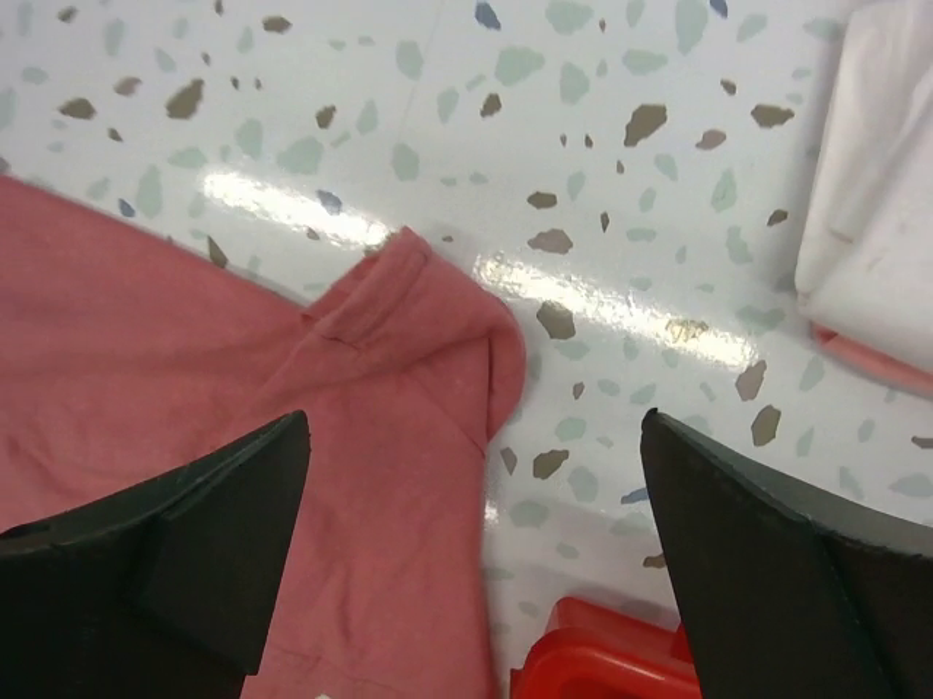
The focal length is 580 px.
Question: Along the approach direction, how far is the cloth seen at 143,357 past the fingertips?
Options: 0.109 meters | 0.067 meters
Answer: 0.109 meters

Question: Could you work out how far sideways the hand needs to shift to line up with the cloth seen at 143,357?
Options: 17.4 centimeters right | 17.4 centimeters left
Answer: 17.4 centimeters left

